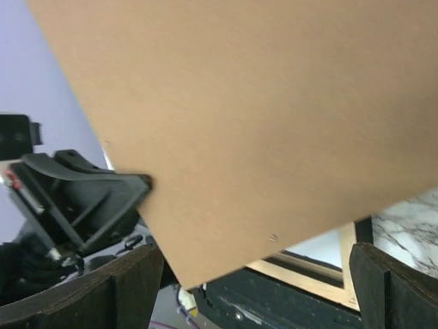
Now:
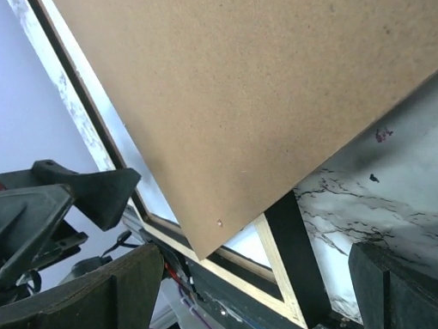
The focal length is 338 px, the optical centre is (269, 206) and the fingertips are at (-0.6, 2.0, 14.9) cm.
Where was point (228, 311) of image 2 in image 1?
[245, 314]
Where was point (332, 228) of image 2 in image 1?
[400, 229]
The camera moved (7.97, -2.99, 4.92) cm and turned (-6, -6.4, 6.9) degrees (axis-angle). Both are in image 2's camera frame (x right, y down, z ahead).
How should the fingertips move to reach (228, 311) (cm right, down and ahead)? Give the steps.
In image 1: (245, 314)
Lens distortion: small
With the camera's turn undone = (245, 314) rotated by (6, 6.4, -6.9) degrees = (294, 276)
Shift in x = 294 - 228 = 66 px
Pixels from centre = 294 - 269 = 25 px
Depth = (focal length * move right - pixels from centre * move ahead) / shift = (338 * 7.97 - 25 * 4.92) / 66 = (2693.86 - 123) / 66 = 2570.86 / 66 = 39.0 cm
Right of the camera = (x - centre x) * depth / focal length = (228 - 269) * 39.0 / 338 = -4.7 cm
Down from the camera = (y - centre y) * depth / focal length = (311 - 206) * 39.0 / 338 = 12.1 cm
From the fingertips = (right, down, depth) - fingertips = (-4.7, 12.1, 39.0) - (-0.6, 2.0, 14.9) = (-4.1, 10.1, 24.1) cm
Would the fingertips close on that exact spot? no
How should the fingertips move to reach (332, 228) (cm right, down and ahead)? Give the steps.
In image 1: (400, 229)
Lens distortion: small
With the camera's turn undone = (400, 229) rotated by (6, 6.4, -6.9) degrees = (445, 175)
Shift in x = 445 - 332 = 113 px
Pixels from centre = 445 - 269 = 176 px
Depth = (focal length * move right - pixels from centre * move ahead) / shift = (338 * 7.97 - 176 * 4.92) / 113 = (2693.86 - 865.92) / 113 = 1827.94 / 113 = 16.2 cm
Right of the camera = (x - centre x) * depth / focal length = (332 - 269) * 16.2 / 338 = 3.0 cm
Down from the camera = (y - centre y) * depth / focal length = (228 - 206) * 16.2 / 338 = 1.1 cm
From the fingertips = (right, down, depth) - fingertips = (3.0, 1.1, 16.2) - (-0.6, 2.0, 14.9) = (3.6, -0.9, 1.3) cm
Would the fingertips close on that exact spot? maybe
